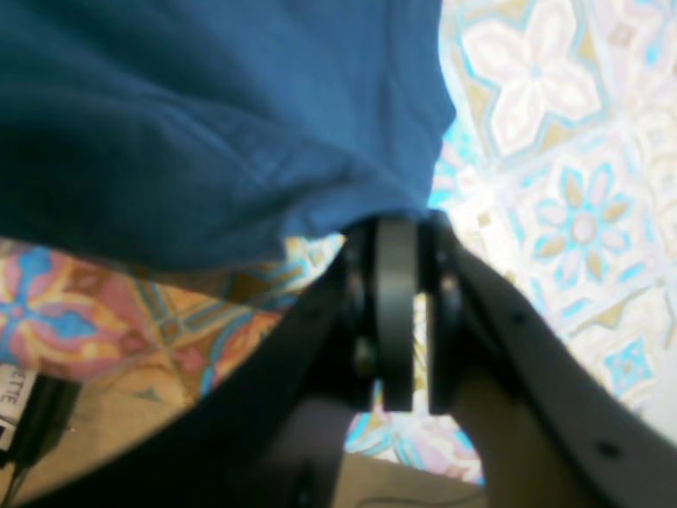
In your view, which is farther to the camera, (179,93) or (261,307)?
(261,307)

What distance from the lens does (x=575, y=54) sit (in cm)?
24.3

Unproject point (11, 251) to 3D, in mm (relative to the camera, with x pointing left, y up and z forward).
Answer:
(137, 1, 226)

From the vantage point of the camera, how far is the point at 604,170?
0.249 metres

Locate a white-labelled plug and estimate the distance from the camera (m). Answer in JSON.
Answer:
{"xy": [10, 387], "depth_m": 0.894}

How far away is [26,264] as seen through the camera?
0.747ft

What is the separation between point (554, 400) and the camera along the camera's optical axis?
5.9 cm

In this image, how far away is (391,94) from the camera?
0.209 metres

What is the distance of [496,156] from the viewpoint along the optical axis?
243mm

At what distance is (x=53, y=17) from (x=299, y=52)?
0.290 feet

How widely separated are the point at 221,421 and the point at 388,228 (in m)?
0.059

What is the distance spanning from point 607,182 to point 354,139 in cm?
15.0

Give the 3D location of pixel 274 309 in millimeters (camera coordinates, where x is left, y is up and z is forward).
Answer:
(30, -27, 238)

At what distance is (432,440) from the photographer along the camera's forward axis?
0.249m

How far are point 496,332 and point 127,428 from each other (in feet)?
3.475

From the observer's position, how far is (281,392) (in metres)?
0.068

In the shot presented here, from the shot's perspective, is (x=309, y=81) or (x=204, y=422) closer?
(x=204, y=422)

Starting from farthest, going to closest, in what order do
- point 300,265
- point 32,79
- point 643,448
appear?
1. point 300,265
2. point 32,79
3. point 643,448
